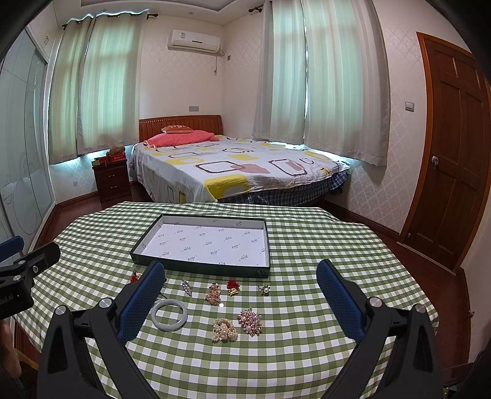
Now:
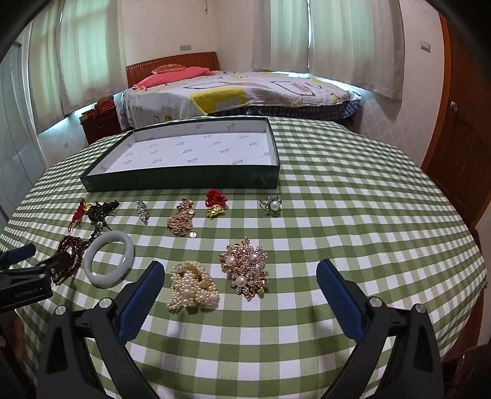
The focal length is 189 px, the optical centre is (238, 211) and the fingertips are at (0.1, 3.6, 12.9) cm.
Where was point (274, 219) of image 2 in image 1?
[265, 297]
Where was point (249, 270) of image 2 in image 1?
[252, 323]
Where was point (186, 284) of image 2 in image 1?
[222, 329]
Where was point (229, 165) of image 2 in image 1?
[239, 265]
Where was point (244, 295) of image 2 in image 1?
[249, 334]
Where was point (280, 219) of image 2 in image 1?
[269, 297]
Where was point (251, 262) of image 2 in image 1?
[253, 319]
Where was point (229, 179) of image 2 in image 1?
[239, 272]
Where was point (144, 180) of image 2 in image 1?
[183, 266]
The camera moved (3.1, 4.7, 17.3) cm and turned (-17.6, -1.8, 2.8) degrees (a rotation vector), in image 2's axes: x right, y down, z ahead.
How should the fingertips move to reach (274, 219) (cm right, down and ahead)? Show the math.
In image 1: (265, 297)
Lens distortion: too large to triangulate
Depth ≈ 20.1 cm
Right of the camera = (x - centre x) · depth / focal length = (274 - 238) · 20.1 / 189 = 3.8 cm
Down from the camera = (y - centre y) · depth / focal length = (219 - 211) · 20.1 / 189 = 0.9 cm
From the fingertips = (right, down, depth) - fingertips = (3.8, 0.9, 20.1) - (0.1, 3.6, 12.9) = (3.7, -2.7, 7.2) cm
Would the fingertips close on that exact spot? no
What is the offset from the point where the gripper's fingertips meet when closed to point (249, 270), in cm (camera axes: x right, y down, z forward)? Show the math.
In image 1: (252, 323)
Lens distortion: too large to triangulate
Depth ≈ 14.5 cm
Right of the camera ≈ 0.9 cm
Down from the camera ≈ 4.7 cm
From the fingertips = (right, down, depth) - fingertips = (0.9, 4.7, 14.5) - (0.1, 3.6, 12.9) = (0.8, 1.1, 1.6) cm
Would the fingertips close on that exact spot? maybe
